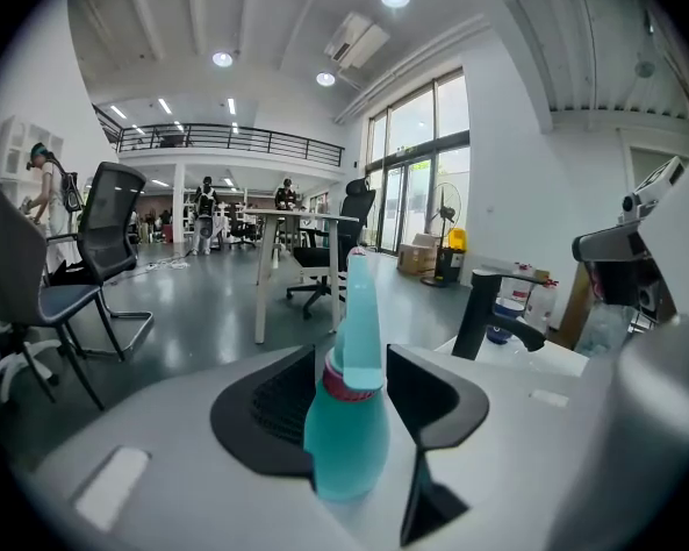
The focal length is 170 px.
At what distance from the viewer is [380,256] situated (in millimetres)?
4234

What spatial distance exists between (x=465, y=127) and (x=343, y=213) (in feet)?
10.223

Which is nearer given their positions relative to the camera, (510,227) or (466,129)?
(510,227)

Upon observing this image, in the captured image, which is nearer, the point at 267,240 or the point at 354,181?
the point at 267,240

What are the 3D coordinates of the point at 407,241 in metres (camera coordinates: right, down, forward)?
(1.477, -0.801, 3.933)

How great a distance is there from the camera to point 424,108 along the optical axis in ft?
9.232

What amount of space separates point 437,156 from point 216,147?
5765mm

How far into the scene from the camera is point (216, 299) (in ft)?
4.516

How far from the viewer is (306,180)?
5747 millimetres

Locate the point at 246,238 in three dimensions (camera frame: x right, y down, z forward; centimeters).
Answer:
(-270.4, -98.8, 444.5)

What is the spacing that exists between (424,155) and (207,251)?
16.113ft

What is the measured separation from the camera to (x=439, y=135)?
106.07 inches

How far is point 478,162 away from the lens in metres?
1.981

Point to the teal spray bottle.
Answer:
[349, 427]

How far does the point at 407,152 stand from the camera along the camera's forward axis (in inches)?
135.10

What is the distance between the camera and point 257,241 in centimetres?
453.3

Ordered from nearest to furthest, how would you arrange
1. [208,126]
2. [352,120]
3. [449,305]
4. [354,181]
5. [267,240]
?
[267,240] → [354,181] → [449,305] → [208,126] → [352,120]

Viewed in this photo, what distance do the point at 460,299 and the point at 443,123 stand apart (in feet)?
11.471
